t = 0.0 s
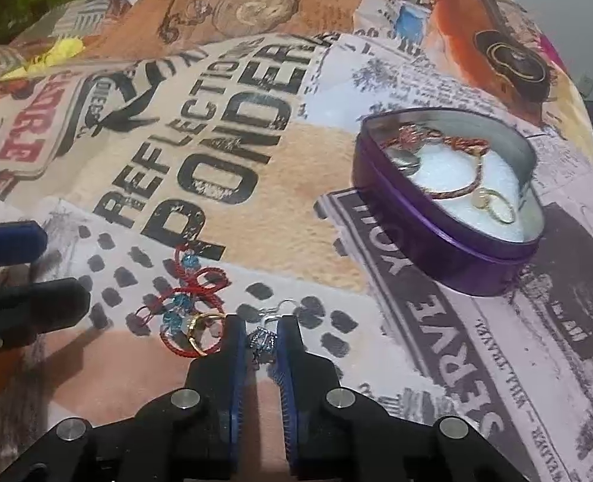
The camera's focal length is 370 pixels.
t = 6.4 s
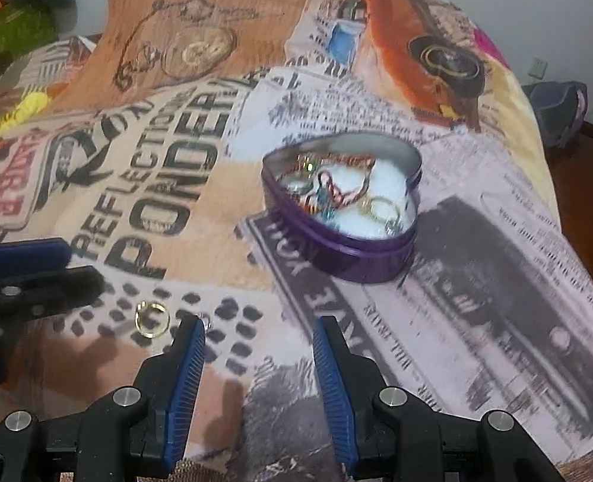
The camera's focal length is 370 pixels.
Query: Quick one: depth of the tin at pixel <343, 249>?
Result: about 7.2 inches
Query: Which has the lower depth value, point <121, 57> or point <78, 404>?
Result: point <78, 404>
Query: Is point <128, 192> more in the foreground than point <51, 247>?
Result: no
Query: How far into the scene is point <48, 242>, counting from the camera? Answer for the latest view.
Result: about 6.1 inches
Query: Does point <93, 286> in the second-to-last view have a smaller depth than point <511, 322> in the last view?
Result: yes
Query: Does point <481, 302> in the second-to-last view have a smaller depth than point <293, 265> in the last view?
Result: yes
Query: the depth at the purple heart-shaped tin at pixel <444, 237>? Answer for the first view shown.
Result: about 5.4 inches
